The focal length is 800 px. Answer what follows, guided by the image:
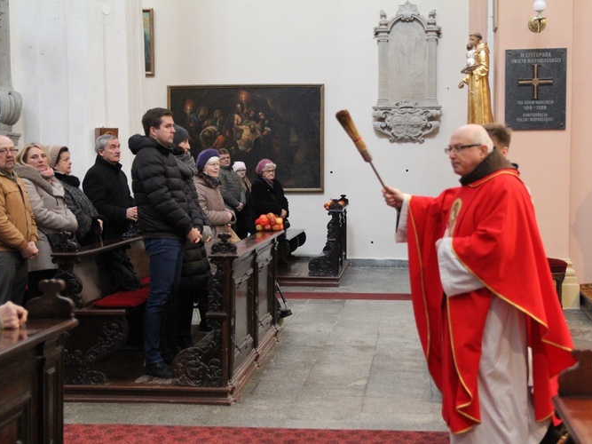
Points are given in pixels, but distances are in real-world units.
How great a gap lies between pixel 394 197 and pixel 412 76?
886 centimetres

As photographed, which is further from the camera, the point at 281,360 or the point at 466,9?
the point at 466,9

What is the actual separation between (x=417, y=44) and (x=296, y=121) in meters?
2.26

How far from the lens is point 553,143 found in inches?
350

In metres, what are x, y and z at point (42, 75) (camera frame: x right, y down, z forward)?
(-2.93, -1.69, 9.22)

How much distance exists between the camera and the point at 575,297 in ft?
28.6

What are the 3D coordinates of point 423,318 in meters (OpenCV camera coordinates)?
(0.65, 0.49, 4.02)

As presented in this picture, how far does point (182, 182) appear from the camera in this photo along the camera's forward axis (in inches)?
225

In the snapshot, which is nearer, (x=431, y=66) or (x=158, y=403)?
(x=158, y=403)

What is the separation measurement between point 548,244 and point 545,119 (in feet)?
4.63

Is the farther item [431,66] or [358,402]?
[431,66]

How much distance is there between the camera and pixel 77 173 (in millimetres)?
9344

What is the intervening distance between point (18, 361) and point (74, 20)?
278 inches

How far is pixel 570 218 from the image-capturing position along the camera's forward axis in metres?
8.98

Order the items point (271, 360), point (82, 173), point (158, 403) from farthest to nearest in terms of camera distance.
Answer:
point (82, 173) > point (271, 360) > point (158, 403)

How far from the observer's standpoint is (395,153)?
12626 mm

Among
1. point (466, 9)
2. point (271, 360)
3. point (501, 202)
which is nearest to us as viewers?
point (501, 202)

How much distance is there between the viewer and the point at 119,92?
31.2 feet

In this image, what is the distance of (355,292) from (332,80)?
4.15m

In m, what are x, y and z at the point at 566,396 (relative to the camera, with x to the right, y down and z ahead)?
(0.90, 0.58, 2.63)

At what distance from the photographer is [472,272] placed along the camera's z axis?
3.66 m

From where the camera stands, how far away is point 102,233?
692 centimetres

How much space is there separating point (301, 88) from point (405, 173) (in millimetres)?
2167
